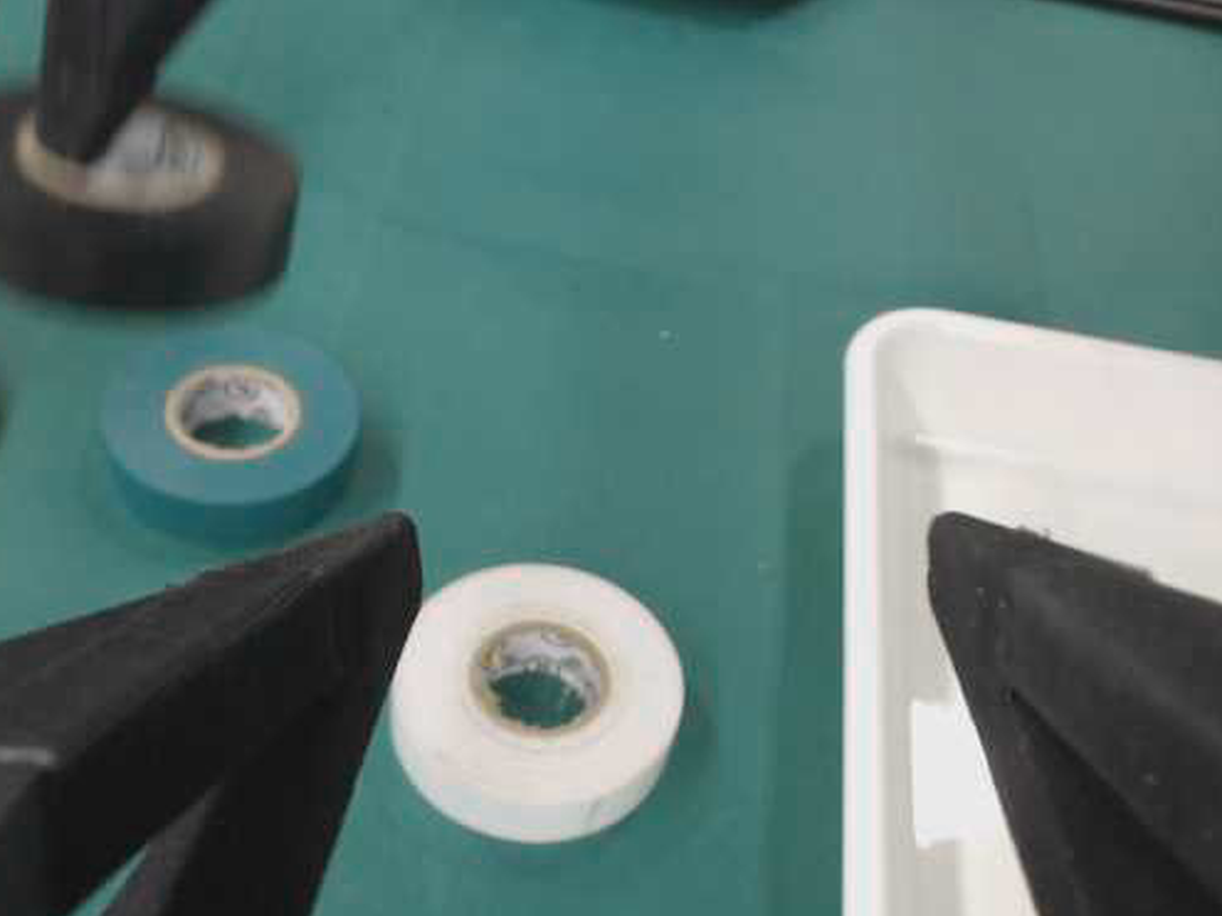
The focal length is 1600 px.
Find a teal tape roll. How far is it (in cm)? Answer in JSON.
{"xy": [233, 430], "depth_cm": 46.7}
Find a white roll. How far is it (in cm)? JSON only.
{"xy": [539, 685], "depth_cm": 42.7}
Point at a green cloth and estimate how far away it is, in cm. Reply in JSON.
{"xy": [611, 211], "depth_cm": 57.4}
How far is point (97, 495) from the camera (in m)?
0.445
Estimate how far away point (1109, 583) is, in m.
0.124
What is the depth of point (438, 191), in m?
0.562
